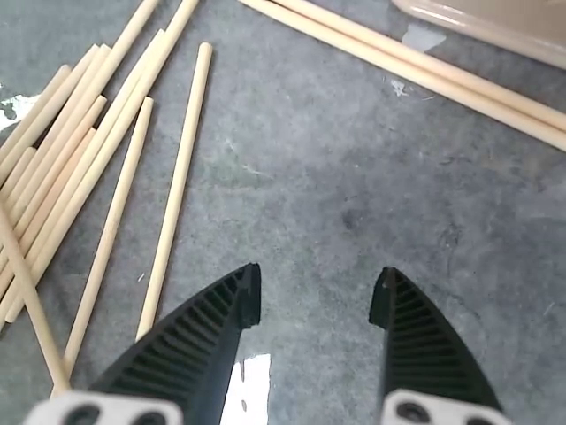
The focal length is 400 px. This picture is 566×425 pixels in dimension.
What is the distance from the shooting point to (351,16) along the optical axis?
0.539ft

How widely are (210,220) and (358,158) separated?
0.224 ft

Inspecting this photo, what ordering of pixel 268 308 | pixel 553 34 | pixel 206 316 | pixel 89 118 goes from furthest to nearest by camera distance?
pixel 89 118 > pixel 268 308 > pixel 553 34 > pixel 206 316

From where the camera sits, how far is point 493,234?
0.488 feet

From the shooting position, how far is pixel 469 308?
15.0 centimetres

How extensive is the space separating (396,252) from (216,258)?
0.247ft

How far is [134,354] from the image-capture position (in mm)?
90

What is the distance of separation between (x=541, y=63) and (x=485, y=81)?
21mm

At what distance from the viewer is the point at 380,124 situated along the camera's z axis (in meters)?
0.160

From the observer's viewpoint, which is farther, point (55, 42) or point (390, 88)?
point (55, 42)

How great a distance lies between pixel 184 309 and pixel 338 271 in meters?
0.075

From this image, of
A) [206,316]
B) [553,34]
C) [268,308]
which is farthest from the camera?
[268,308]

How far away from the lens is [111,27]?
0.190m

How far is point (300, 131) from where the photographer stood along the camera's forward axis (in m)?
0.168

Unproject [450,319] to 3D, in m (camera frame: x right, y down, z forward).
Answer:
(0.065, 0.042, 0.152)

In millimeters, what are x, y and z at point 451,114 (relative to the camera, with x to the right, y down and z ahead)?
(66, -36, 154)

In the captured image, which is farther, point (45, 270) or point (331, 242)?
point (45, 270)

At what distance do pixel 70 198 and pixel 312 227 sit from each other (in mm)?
115

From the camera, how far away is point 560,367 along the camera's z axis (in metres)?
0.142

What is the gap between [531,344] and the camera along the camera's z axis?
0.144 m

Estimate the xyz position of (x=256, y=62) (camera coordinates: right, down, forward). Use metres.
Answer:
(-0.010, -0.063, 0.173)

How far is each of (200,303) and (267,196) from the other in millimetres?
70

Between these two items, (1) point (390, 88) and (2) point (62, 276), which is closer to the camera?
(1) point (390, 88)
